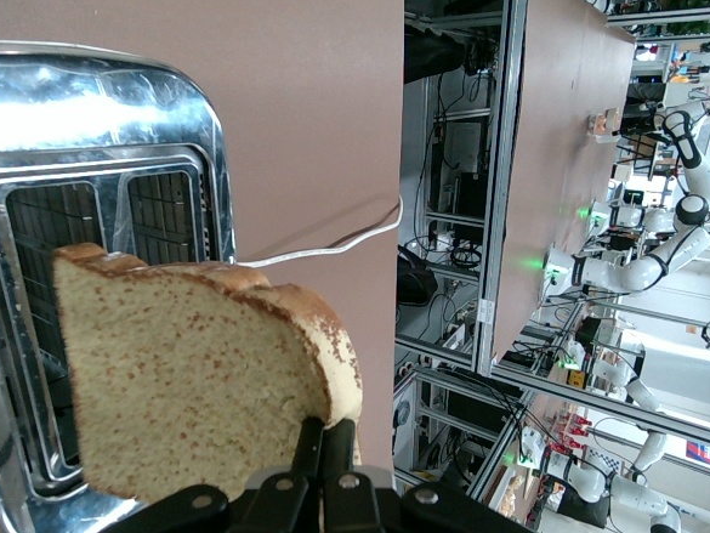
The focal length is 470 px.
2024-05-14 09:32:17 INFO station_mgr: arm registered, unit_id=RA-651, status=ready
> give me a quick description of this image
A wrist camera view of a black gripper with a slice of bread over a shiny metal toaster on a brownish table, with white robot arms and metal-framed workbenches in the background.
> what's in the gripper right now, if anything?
A slice of bread
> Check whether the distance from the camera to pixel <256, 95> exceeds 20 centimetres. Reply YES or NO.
YES
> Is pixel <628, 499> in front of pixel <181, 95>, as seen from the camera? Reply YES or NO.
NO
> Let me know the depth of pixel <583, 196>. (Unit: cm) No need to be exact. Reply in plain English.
Depth: 233 centimetres.
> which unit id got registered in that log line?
The registered unit id is RA-651.
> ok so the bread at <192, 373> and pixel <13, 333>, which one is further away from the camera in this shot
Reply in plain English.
The more distant is pixel <13, 333>.
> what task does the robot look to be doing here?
Moving bread into or out of a toaster
